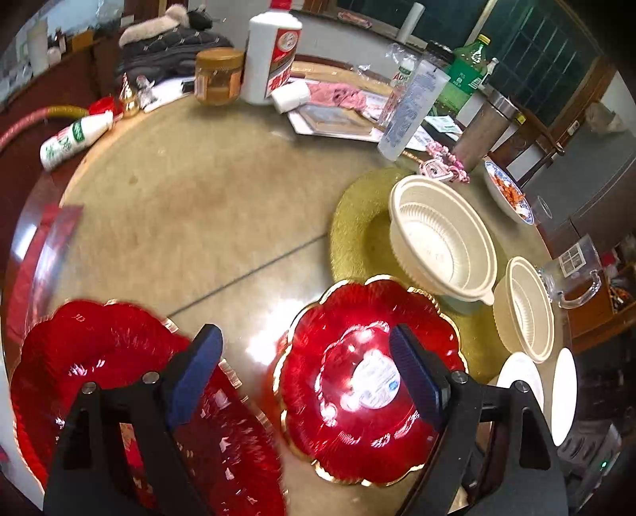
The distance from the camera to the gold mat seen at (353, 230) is 248 millimeters.
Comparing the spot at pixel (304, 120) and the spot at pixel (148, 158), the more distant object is the spot at pixel (304, 120).
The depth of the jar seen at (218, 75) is 256 millimeters.
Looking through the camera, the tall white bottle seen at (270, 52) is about 244 millimeters away.
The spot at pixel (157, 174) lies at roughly 243 millimeters from the camera.
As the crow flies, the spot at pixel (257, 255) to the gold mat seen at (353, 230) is 100 millimeters.
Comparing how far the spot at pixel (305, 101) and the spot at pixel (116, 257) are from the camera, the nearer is the spot at pixel (116, 257).
